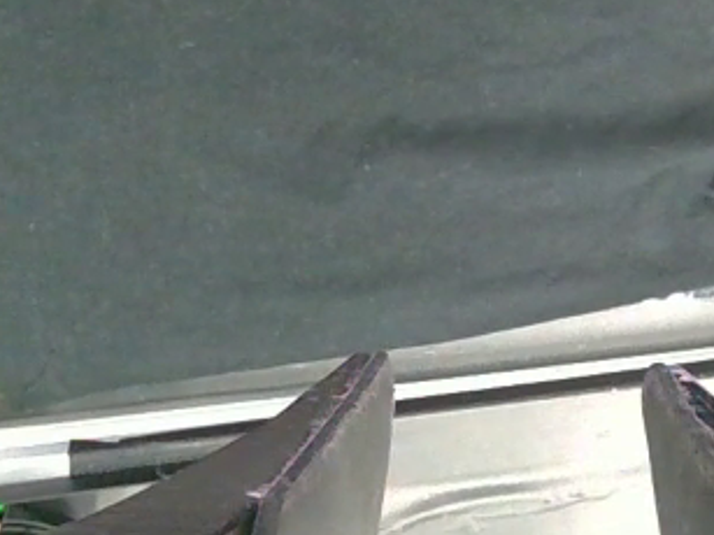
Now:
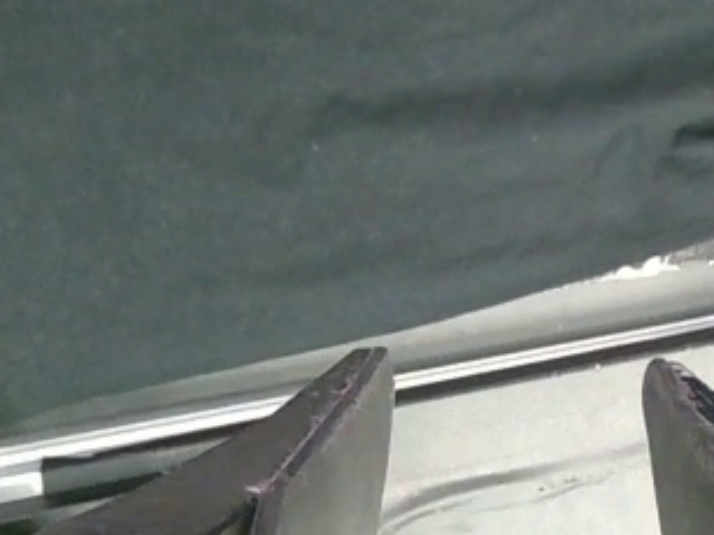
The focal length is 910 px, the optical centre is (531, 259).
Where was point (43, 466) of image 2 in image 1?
[71, 448]
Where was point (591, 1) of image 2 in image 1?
[648, 43]
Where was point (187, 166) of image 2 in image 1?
[240, 176]
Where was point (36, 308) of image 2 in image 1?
[80, 300]
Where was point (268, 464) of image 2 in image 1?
on the gripper
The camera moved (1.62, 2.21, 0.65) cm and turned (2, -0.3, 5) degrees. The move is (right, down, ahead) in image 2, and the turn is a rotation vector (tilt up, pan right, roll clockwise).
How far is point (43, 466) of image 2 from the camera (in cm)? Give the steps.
Same point in image 1: (71, 448)
Lens distortion: small
Corrected for the turn = (71, 448) rotated by (-2, 0.3, -5) degrees = (93, 520)
Shift in y = 520 - 466 = 54 px
Pixels from centre = 520 - 259 = 261 px
Depth = (focal length * move down - pixels from centre * move ahead) / shift = (910 * 2.21 - 261 * 0.65) / 54 = (2011.1 - 169.65) / 54 = 1841.45 / 54 = 34.1 cm
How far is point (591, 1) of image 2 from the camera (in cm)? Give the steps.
Same point in image 1: (648, 43)
Lens distortion: small
Corrected for the turn = (648, 43) rotated by (-2, 0.3, -5) degrees = (634, 67)
Shift in y = 67 - 1 = 66 px
Pixels from centre = 67 - 259 = -192 px
Depth = (focal length * move down - pixels from centre * move ahead) / shift = (910 * 2.21 - (-192) * 0.65) / 66 = (2011.1 - (-124.8)) / 66 = 2135.9 / 66 = 32.4 cm
